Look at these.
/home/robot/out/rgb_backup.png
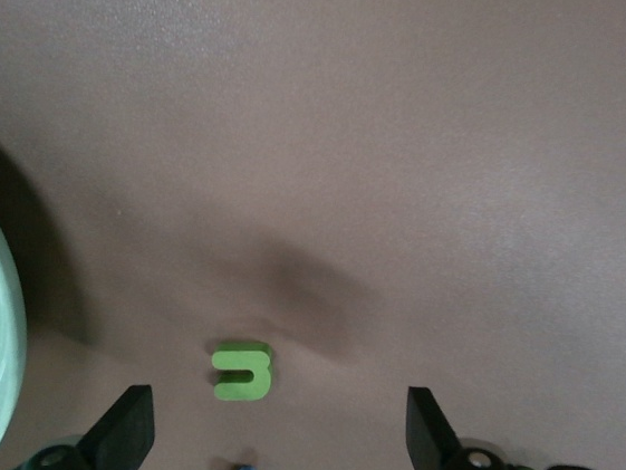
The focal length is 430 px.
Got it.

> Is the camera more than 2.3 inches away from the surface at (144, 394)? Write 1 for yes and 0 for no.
1
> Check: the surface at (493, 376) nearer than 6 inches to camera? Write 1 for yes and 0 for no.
0
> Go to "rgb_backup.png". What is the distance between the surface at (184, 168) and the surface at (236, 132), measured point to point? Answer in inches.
1
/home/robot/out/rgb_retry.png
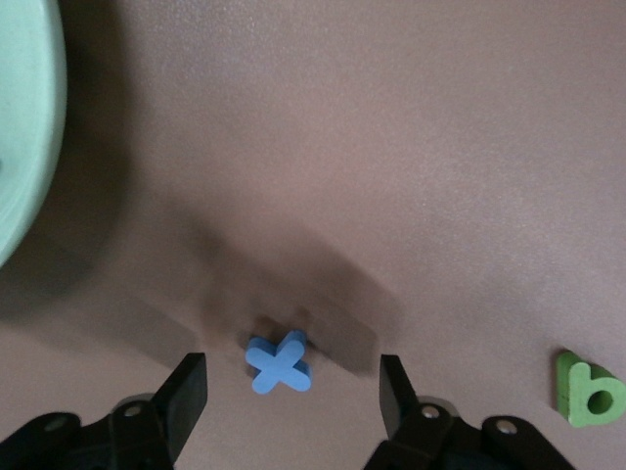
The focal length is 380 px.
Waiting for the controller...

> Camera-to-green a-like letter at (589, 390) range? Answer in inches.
6
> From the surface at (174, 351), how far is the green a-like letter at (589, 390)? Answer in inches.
7
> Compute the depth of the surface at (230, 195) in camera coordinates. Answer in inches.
5
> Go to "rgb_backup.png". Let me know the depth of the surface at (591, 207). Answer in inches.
7
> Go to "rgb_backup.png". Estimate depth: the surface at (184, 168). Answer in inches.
7
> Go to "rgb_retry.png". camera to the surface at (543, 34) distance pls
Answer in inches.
5
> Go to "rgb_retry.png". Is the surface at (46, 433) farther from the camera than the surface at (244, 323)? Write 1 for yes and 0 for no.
0
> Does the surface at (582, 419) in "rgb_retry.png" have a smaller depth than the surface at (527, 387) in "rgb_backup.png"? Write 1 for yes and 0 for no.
1
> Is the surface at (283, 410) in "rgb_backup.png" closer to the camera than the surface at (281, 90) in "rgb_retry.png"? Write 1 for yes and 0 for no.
0
